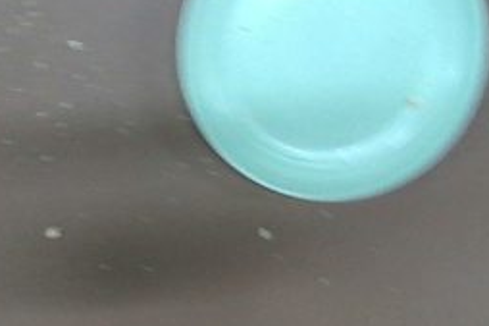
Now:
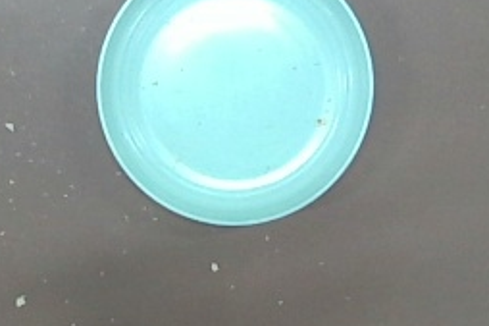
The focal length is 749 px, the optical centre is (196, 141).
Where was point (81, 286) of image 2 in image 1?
[120, 228]
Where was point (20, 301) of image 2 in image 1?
[51, 232]
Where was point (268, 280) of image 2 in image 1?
[316, 257]
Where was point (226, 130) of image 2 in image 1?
[308, 93]
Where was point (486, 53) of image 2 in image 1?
out of view
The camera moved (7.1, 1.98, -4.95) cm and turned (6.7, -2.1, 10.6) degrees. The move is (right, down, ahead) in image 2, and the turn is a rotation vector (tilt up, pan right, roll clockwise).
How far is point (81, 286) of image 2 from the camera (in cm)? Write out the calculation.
Match in image 1: (120, 228)
Lens distortion: small
Without the rotation = (120, 228) rotated by (-6.7, 2.1, -10.6) degrees = (172, 328)
Disparity in x = 172 − 81 = 91 px
Pixels from centre = 172 − 196 = -24 px
Depth = (focal length × move right − pixels from centre × move ahead) ÷ disparity = (749 × 7.1 − (-24) × (-4.95)) ÷ 91 = (5317.9 − 118.8) ÷ 91 = 5199.1 ÷ 91 = 57.1 cm
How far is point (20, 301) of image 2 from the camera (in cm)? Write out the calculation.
Match in image 1: (51, 232)
Lens distortion: small
Without the rotation = (51, 232) rotated by (-6.7, 2.1, -10.6) degrees = (104, 345)
Disparity in x = 104 − 20 = 84 px
Pixels from centre = 104 − 196 = -92 px
Depth = (focal length × move right − pixels from centre × move ahead) ÷ disparity = (749 × 7.1 − (-92) × (-4.95)) ÷ 84 = (5317.9 − 455.4) ÷ 84 = 4862.5 ÷ 84 = 57.9 cm
